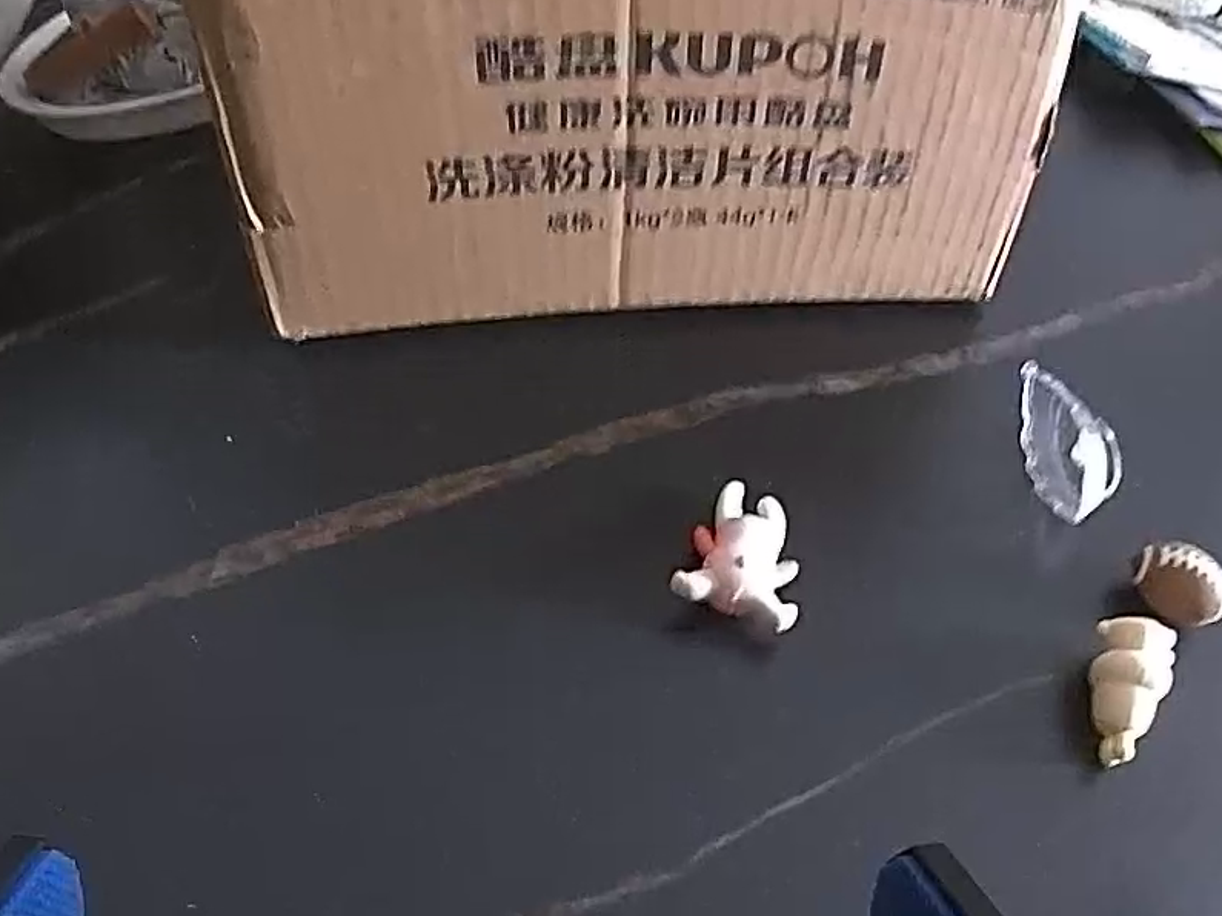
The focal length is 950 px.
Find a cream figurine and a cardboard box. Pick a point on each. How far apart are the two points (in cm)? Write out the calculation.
Cream figurine: pixel (740, 578), depth: about 21.2 cm
Cardboard box: pixel (543, 29), depth: about 19.8 cm
Offset across the image: about 13.8 cm
Depth offset = 21.2 - 19.8 = 1.4 cm
Distance = sqrt(offset across the image^2 + depth offset^2) = sqrt(13.8^2 + 1.4^2) = 13.9 cm
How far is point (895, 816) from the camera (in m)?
0.192
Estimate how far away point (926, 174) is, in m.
0.232
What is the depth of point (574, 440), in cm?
25.7
